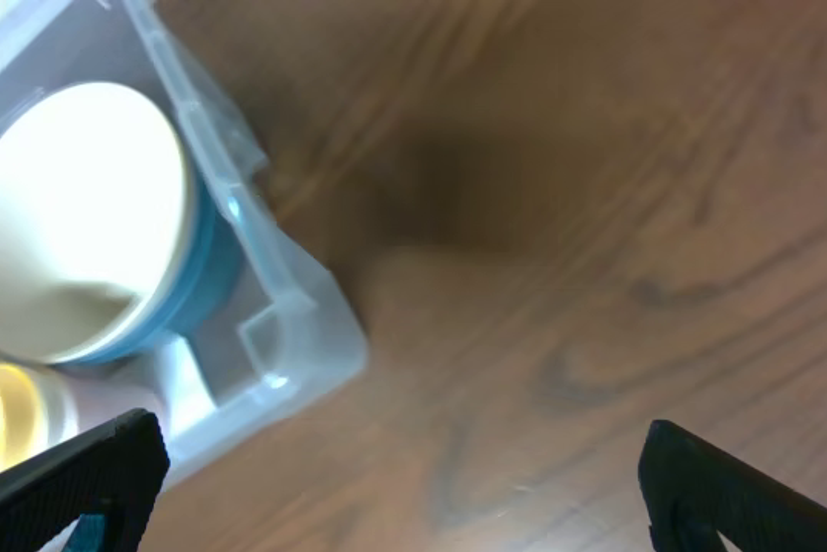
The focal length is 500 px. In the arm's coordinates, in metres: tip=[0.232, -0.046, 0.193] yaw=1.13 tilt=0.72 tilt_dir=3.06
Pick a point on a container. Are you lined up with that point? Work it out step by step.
Container: pixel (251, 351)
Where the gripper would land, going straight down: (503, 416)
Offset right in the picture ≈ -0.163 m
Offset up in the picture ≈ 0.040 m
Picture right, in the arm's axes = (cos(yaw), sin(yaw)) = (cos(1.13), sin(1.13)) = (0.427, 0.904)
Picture up, in the arm's axes = (-sin(yaw), cos(yaw)) = (-0.904, 0.427)
Move = offset right · picture right + offset up · picture up = -0.163 · (0.427, 0.904) + 0.040 · (-0.904, 0.427) = (-0.106, -0.130) m
New position = tip + move = (0.232, -0.046) + (-0.106, -0.130) = (0.126, -0.176) m
Length of the move = √((-0.106)² + (-0.130)²) = 0.168 m
Lined up (within 0.02 m)? 0.168 ≥ 0.02, so no
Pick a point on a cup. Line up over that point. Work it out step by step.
Cup: pixel (97, 248)
Where the gripper would land, going straight down: (503, 416)
Offset right in the picture ≈ -0.274 m
Offset up in the picture ≈ 0.112 m
Picture right, in the arm's axes = (cos(yaw), sin(yaw)) = (cos(1.13), sin(1.13)) = (0.427, 0.904)
Picture up, in the arm's axes = (-sin(yaw), cos(yaw)) = (-0.904, 0.427)
Move = offset right · picture right + offset up · picture up = -0.274 · (0.427, 0.904) + 0.112 · (-0.904, 0.427) = (-0.218, -0.200) m
New position = tip + move = (0.232, -0.046) + (-0.218, -0.200) = (0.014, -0.246) m
Length of the move = √((-0.218)² + (-0.200)²) = 0.296 m
Lined up before the move (within 0.02 m)? 0.296 ≥ 0.02, so no
